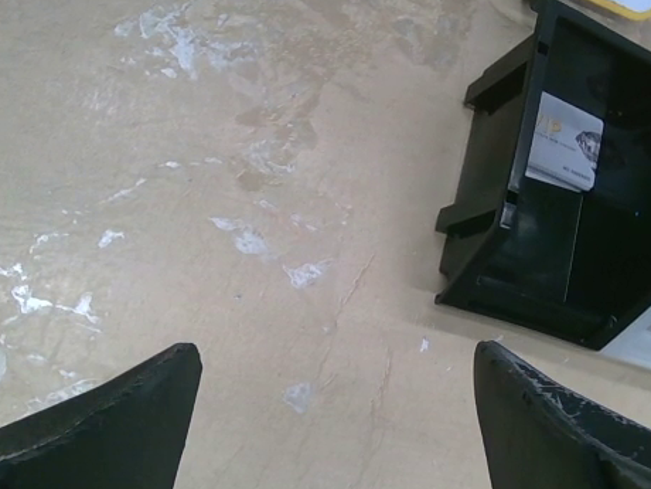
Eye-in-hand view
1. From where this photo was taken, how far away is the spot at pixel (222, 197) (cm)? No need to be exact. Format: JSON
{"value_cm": 32}
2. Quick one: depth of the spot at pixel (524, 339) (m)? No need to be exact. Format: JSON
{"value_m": 0.36}
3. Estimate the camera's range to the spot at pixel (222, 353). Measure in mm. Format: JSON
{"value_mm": 305}
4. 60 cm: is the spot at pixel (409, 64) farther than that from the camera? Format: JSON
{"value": false}
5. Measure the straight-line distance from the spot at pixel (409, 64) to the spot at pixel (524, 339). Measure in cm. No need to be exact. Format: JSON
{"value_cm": 20}
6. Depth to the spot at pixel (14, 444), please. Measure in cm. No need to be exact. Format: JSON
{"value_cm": 8}
